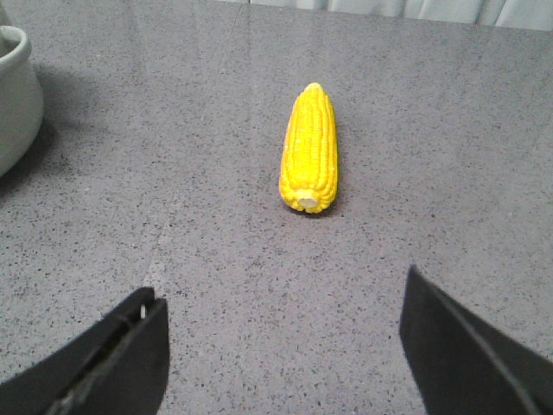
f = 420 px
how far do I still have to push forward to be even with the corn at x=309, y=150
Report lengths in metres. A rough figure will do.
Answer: 0.27 metres
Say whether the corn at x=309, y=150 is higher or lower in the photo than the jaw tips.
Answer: higher
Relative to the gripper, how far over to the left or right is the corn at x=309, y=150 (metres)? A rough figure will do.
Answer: 0.03 metres to the right
